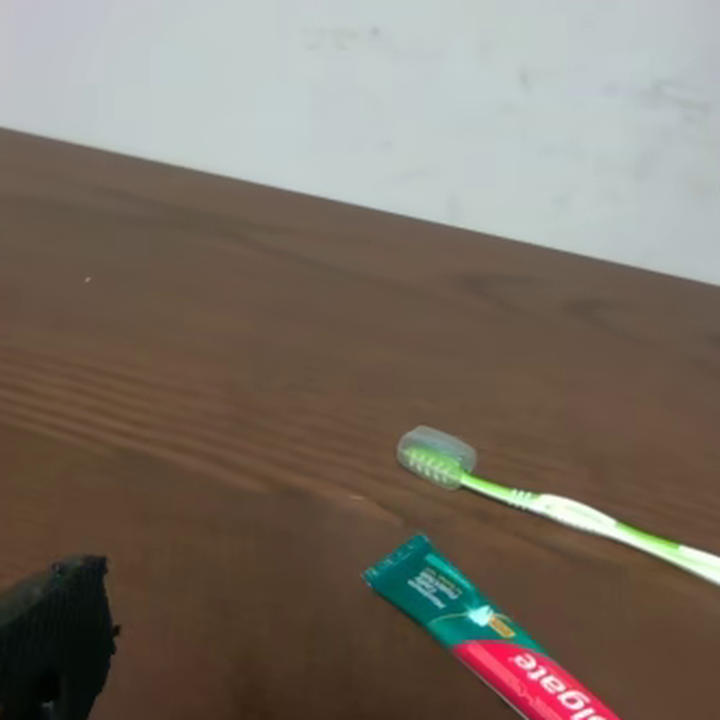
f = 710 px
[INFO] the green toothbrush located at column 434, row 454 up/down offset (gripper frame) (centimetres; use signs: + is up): -13.7
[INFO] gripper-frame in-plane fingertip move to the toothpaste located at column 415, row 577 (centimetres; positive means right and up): [-0.6, -14.5]
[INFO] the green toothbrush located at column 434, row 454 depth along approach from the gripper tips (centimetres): 22.2
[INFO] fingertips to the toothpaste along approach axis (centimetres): 14.6
